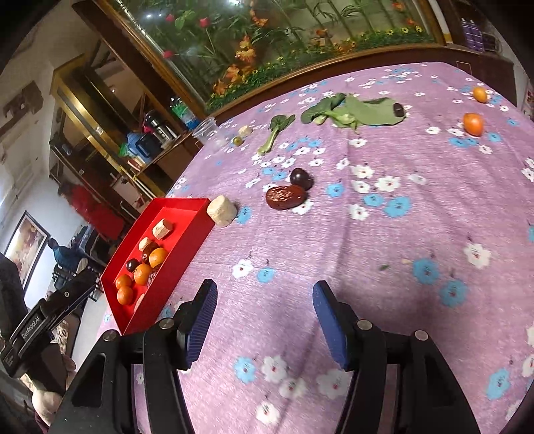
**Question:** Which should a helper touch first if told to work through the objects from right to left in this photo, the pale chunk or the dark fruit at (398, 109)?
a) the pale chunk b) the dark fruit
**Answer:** b)

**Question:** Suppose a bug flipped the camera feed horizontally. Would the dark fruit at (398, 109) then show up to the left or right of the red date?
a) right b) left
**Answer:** b)

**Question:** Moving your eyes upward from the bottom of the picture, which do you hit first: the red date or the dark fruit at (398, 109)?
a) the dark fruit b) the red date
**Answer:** b)

